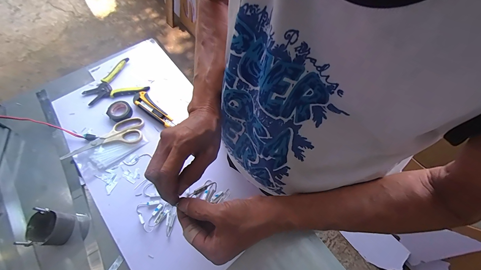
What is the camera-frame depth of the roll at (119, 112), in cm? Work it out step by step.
Opposite edges: (107, 115), (130, 106)
Real size across the view ≈ 6.5 cm
Size in the image = √((130 - 107)² + (115 - 106)²) = 25 px
Focal length ≈ 220 px
Distance from the camera = focal length × real size / size in the image = 220 × 6.5 / 25 = 57.2 cm
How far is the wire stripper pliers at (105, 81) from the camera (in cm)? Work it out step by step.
Opposite edges: (81, 94), (128, 59)
Real size across the view ≈ 16.4 cm
Size in the image = √((128 - 81)² + (94 - 59)²) = 59 px
Distance from the camera = focal length × real size / size in the image = 220 × 16.4 / 59 = 61.2 cm
